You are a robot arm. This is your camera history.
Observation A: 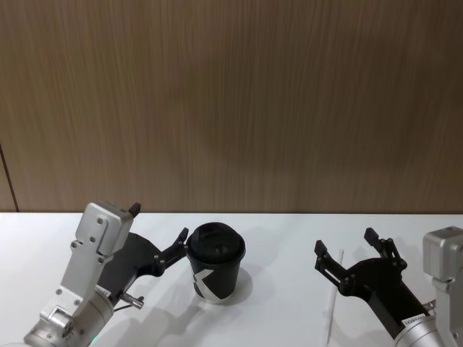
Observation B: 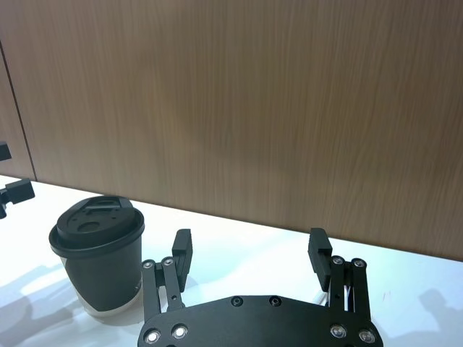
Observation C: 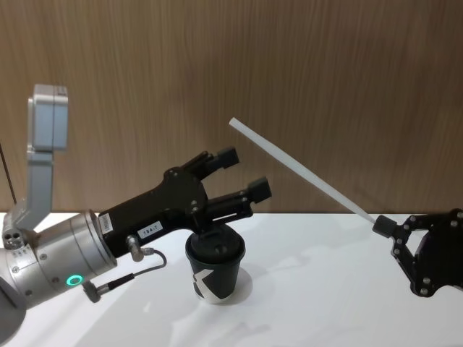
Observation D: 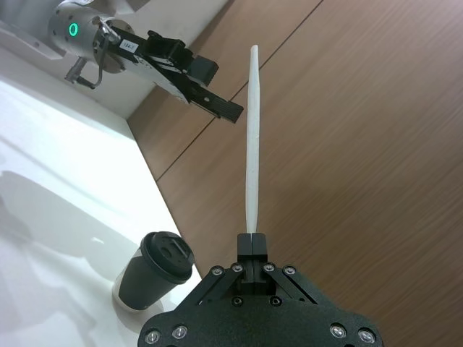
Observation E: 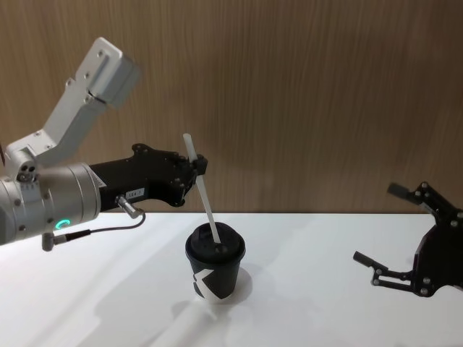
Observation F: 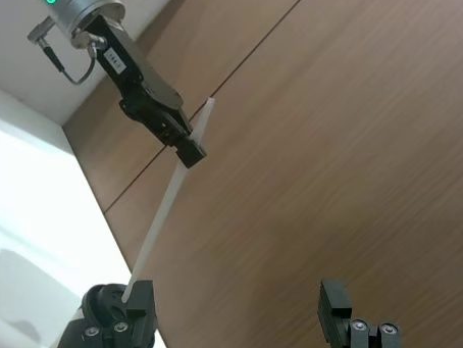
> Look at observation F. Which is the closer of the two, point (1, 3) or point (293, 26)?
Point (293, 26).
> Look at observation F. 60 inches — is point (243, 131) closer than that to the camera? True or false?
True.
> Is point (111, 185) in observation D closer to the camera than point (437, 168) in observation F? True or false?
False.
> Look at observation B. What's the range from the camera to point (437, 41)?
12.1 inches.
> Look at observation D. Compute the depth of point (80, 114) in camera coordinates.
30.9 inches.
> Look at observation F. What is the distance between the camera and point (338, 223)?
21.4 inches.
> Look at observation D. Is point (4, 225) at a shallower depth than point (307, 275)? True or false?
True.
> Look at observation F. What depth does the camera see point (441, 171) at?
19.7 inches.
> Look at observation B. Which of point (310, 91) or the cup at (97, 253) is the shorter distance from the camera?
The cup at (97, 253).
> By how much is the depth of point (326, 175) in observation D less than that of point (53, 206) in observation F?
5.1 inches.
